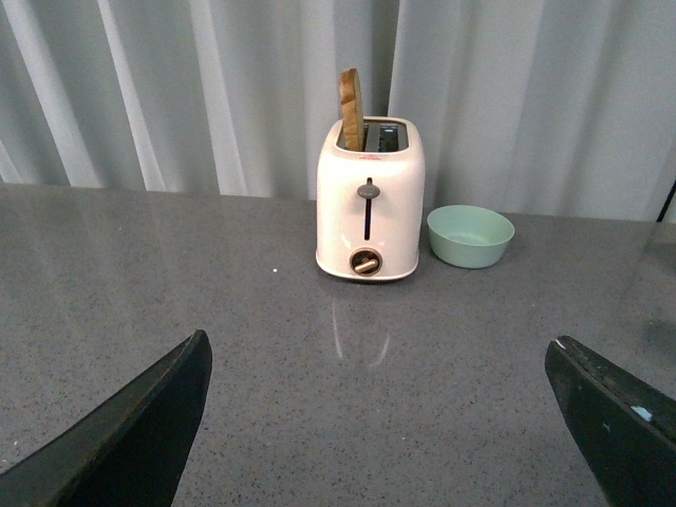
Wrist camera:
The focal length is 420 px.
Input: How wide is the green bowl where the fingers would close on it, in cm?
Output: 11 centimetres.
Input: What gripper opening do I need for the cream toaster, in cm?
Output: 12 centimetres.
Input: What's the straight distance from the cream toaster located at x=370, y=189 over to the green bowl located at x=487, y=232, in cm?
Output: 27 centimetres.
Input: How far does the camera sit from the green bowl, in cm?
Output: 63 centimetres.
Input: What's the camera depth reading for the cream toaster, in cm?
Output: 44 centimetres.
